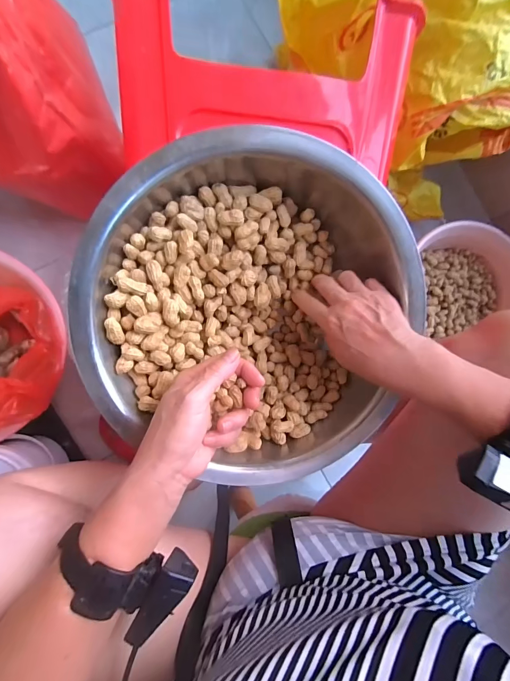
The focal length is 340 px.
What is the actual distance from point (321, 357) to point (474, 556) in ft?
0.869

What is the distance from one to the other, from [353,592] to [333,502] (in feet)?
0.633

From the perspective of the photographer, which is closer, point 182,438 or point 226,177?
point 182,438

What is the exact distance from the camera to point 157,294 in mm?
348

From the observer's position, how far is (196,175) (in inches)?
13.57

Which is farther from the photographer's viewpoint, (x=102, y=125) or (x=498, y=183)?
(x=498, y=183)

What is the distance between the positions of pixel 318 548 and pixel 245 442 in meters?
0.138

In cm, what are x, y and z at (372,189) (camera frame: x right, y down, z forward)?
(11.2, -14.4, 31.9)

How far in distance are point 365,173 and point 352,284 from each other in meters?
0.105

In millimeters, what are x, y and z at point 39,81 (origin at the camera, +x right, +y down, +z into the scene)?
(-267, -321, 416)

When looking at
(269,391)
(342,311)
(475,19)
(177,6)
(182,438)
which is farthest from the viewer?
(177,6)

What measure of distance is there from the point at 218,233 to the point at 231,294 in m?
0.067

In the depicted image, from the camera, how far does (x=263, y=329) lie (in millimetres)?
422

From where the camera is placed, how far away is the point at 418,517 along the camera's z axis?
390mm

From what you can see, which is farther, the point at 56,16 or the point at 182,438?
the point at 56,16

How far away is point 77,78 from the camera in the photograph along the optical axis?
1.533 ft

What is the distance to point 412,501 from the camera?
0.399m

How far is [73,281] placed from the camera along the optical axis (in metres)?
0.300

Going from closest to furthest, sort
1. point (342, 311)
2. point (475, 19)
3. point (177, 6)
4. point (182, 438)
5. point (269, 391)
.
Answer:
point (182, 438) → point (342, 311) → point (269, 391) → point (475, 19) → point (177, 6)

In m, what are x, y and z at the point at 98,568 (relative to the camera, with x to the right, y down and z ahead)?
(-0.118, 0.172, 0.254)

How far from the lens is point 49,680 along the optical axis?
23.9 cm

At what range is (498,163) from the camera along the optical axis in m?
0.759

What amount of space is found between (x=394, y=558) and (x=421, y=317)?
253 mm
